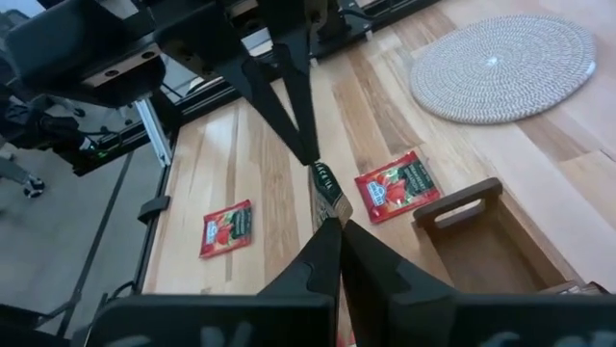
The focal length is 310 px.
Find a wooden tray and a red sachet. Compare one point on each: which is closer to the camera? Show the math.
Wooden tray: pixel (497, 261), depth: about 25.5 cm
Red sachet: pixel (398, 188), depth: about 33.8 cm
Compare the depths: 25.5 < 33.8
Closer: wooden tray
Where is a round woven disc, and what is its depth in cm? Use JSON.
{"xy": [503, 67], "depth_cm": 37.3}
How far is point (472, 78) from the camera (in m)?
0.384
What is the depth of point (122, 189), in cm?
231.3
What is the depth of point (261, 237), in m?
0.381
